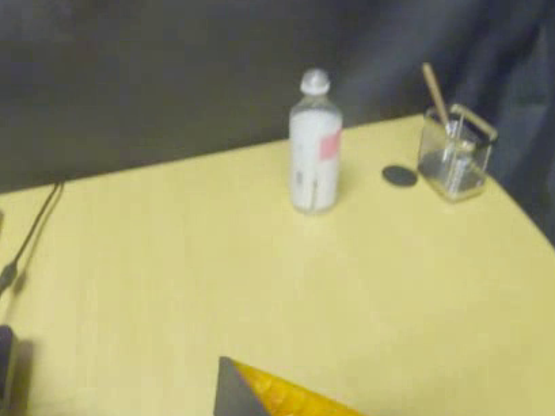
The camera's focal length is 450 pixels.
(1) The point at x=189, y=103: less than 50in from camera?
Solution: yes
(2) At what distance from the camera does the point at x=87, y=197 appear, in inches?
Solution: I'd estimate 16.2in.
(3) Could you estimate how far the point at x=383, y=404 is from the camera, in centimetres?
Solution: Depth: 24.9cm.
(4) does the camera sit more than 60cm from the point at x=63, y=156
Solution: no
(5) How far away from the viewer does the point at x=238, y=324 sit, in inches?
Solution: Looks like 11.7in.
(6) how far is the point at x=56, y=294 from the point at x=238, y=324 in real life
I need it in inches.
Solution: It's about 5.9in.
